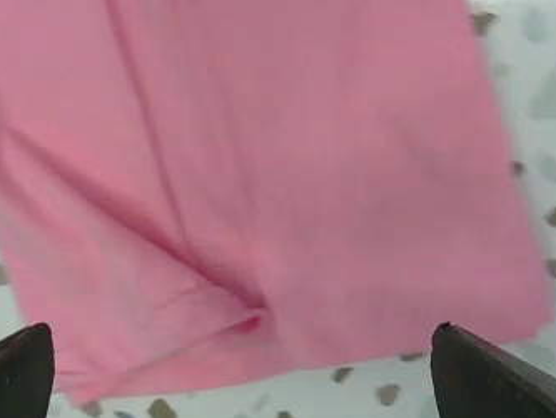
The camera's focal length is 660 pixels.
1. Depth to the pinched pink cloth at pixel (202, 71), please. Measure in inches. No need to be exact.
10 inches
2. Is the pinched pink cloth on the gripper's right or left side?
Left
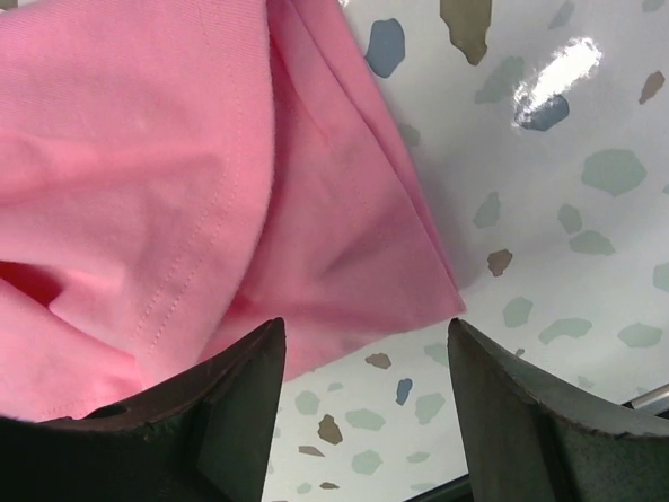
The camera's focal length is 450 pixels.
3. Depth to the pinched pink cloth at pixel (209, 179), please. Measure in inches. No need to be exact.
6 inches
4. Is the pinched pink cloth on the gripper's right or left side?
Left
